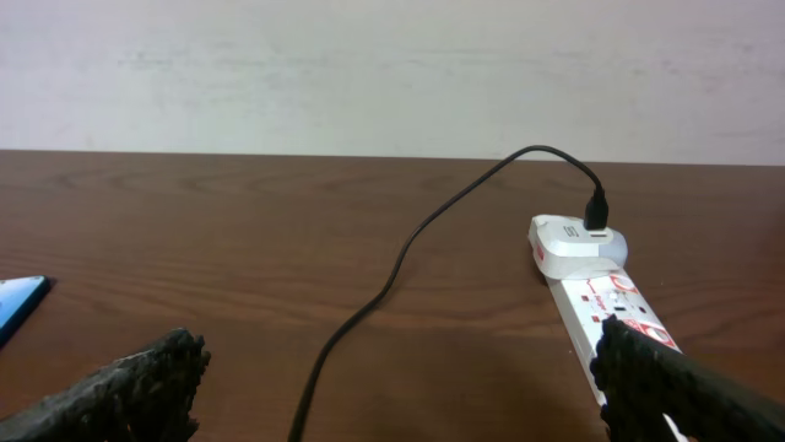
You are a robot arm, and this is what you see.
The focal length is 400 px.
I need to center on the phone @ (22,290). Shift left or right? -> Left, I think.
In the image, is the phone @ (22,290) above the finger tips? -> Yes.
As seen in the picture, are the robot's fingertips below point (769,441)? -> No.
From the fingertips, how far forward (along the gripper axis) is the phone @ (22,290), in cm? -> Close to 22.1 cm.
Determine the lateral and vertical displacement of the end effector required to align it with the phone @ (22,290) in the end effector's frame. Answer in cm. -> You'd move 33.0 cm to the left and 13.4 cm down.
